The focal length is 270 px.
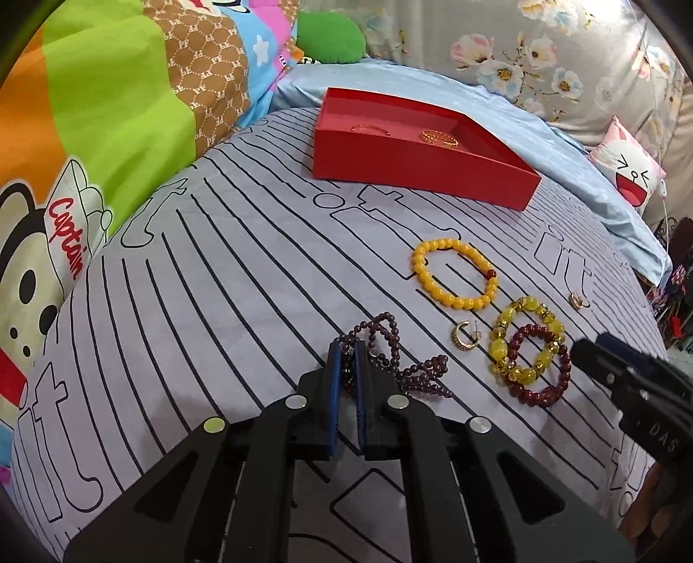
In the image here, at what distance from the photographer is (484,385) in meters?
0.13

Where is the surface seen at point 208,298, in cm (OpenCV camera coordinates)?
(-7.9, 1.0, 13.8)

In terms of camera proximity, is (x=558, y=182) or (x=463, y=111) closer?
(x=558, y=182)

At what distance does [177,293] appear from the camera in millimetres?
136

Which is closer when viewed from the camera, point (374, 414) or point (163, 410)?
point (374, 414)

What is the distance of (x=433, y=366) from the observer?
0.412 feet

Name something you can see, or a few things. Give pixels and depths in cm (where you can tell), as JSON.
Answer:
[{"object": "red tray", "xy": [416, 169], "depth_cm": 22.1}, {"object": "dark purple bead strand", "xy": [392, 360]}, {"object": "gold hoop earring", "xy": [464, 339]}, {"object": "grey striped bedspread", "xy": [217, 282], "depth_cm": 14.6}]

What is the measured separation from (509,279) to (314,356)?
156 millimetres

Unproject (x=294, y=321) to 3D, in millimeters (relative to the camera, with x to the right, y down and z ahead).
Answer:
(-28, 21, 138)

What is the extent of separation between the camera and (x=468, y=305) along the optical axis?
15.5 cm

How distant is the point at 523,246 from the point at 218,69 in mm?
412

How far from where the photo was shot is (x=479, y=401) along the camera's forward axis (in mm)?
119

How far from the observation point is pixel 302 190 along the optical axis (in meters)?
0.21

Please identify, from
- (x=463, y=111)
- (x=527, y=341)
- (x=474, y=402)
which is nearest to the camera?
(x=474, y=402)

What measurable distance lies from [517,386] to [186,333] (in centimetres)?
18.6

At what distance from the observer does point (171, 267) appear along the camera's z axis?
146 mm

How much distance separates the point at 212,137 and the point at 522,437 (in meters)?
0.41

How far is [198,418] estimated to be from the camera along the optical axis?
0.320 feet
